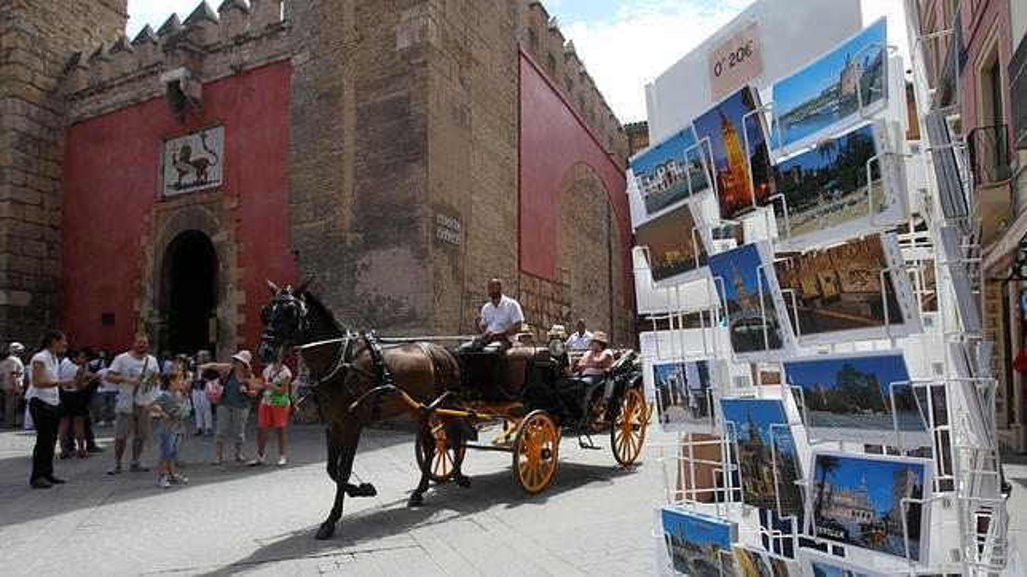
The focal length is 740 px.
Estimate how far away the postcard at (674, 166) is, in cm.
246.1
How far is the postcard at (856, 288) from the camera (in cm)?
184.1
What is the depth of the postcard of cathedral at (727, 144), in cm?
216.2
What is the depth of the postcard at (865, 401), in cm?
181.2
